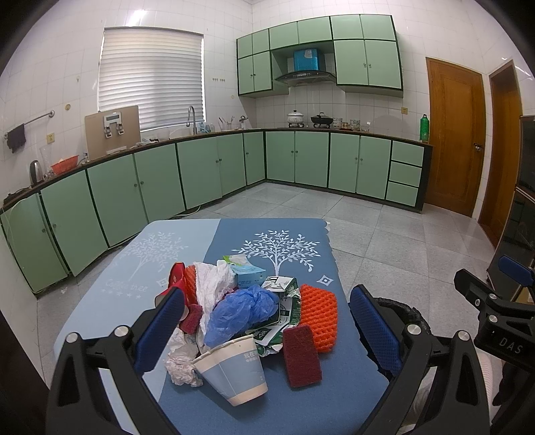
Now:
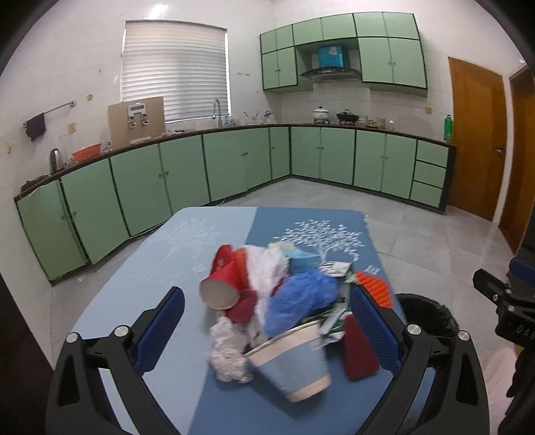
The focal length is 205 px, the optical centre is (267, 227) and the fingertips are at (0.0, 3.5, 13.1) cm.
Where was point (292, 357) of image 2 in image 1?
[228, 366]
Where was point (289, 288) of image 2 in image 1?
[227, 304]
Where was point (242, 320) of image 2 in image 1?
[190, 332]
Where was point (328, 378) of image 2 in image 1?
[263, 386]
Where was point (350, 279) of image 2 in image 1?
[292, 293]
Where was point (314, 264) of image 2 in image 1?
[260, 278]
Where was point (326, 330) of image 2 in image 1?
[266, 342]
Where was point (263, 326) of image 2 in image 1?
[204, 338]
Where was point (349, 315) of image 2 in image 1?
[289, 328]
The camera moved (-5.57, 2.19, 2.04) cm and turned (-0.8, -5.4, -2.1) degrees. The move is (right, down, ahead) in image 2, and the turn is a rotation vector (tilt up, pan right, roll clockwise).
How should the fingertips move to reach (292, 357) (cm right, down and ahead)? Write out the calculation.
Same point in image 1: (228, 366)
Lens distortion: too large to triangulate
Depth ≈ 17.2 cm
Right of the camera ≈ 2.5 cm
Down from the camera ≈ 12.8 cm
Offset = (right, down, depth) - fingertips = (2.5, 12.8, 17.2) - (0.0, 3.5, 13.1) = (2.5, 9.3, 4.1) cm
Is that point where the fingertips would close? no
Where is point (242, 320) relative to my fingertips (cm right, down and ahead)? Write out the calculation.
Same point in image 1: (190, 332)
Lens distortion: too large to triangulate
Depth ≈ 22.8 cm
Right of the camera ≈ -3.0 cm
Down from the camera ≈ 11.2 cm
Offset = (right, down, depth) - fingertips = (-3.0, 11.2, 22.8) - (0.0, 3.5, 13.1) = (-3.0, 7.7, 9.7) cm
Is that point where the fingertips would close? no
